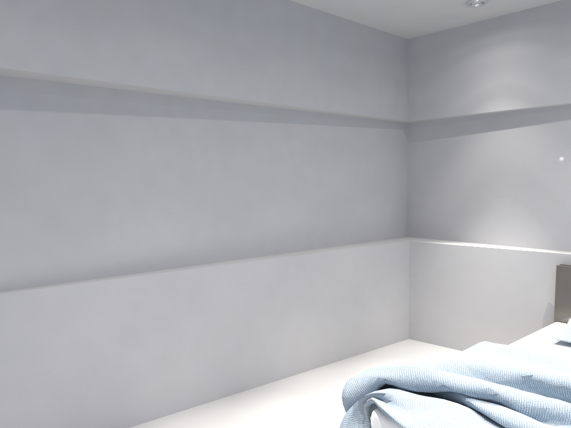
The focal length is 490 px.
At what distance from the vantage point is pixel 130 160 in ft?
9.71

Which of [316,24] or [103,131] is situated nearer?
[103,131]

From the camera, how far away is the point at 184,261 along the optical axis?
127 inches

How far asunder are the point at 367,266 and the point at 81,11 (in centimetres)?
279

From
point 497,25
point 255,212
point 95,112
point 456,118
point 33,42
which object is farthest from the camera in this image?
point 456,118

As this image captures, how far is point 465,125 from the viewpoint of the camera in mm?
4305

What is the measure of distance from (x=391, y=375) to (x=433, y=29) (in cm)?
317

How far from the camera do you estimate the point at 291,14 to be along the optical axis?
357 cm

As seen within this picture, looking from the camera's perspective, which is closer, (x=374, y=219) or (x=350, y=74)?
(x=350, y=74)

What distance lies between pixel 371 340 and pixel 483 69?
8.00 ft

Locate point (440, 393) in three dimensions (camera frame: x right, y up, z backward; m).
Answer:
(0.71, -0.82, -2.26)

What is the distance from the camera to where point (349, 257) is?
4.01 metres

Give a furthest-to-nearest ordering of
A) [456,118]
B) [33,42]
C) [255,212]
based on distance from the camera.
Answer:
[456,118] → [255,212] → [33,42]

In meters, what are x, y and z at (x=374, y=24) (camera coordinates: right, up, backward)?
(0.75, 1.58, -4.13)

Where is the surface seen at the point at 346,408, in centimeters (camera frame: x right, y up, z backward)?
(30, -94, -239)

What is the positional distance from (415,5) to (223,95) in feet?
5.41

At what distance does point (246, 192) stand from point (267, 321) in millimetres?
931

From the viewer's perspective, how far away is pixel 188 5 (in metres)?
3.00

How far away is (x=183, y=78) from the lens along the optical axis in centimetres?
300

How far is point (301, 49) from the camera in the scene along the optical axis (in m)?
3.66

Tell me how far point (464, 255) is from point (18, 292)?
328 cm

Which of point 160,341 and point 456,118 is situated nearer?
point 160,341

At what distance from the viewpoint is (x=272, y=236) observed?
371 centimetres
